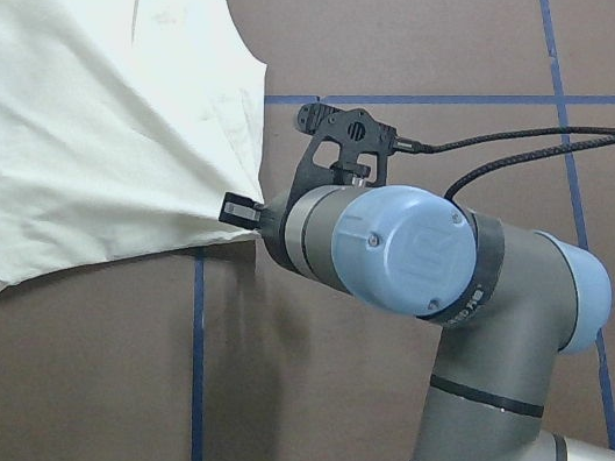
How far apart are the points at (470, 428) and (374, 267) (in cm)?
13.3
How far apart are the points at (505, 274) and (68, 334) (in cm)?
45.1
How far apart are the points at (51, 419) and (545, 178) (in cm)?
56.6
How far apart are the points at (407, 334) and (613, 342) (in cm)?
20.2
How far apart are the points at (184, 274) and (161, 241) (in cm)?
4.1
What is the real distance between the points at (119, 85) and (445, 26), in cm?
38.1
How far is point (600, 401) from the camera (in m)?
0.788
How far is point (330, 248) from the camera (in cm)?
53.1
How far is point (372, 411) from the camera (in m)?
0.786
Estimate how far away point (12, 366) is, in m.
0.794
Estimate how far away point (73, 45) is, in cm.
90.0
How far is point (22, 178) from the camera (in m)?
0.832
